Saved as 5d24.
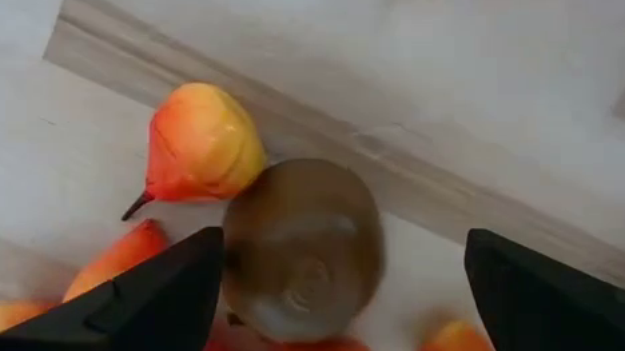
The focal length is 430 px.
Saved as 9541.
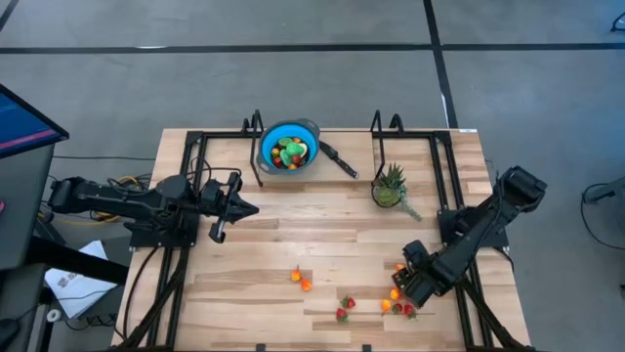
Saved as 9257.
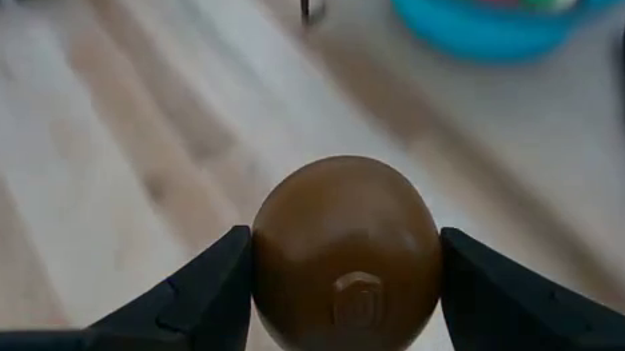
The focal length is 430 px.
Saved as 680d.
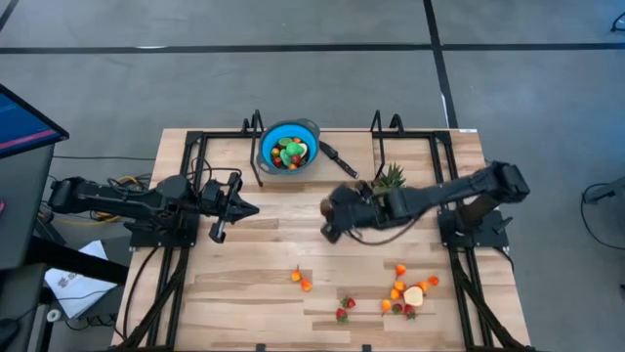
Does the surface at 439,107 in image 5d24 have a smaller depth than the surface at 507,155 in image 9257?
yes
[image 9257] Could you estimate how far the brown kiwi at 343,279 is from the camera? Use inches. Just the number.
3.5
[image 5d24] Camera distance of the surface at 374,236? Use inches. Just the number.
4.7
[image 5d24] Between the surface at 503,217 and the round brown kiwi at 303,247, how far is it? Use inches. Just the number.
2.8
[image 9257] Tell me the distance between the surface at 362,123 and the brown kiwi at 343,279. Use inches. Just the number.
10.6
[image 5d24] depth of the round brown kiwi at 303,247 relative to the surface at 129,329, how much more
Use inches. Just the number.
1.8
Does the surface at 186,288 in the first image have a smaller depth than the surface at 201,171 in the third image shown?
yes
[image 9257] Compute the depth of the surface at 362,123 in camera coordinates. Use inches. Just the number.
13.7
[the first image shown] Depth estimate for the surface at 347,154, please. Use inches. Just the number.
5.1
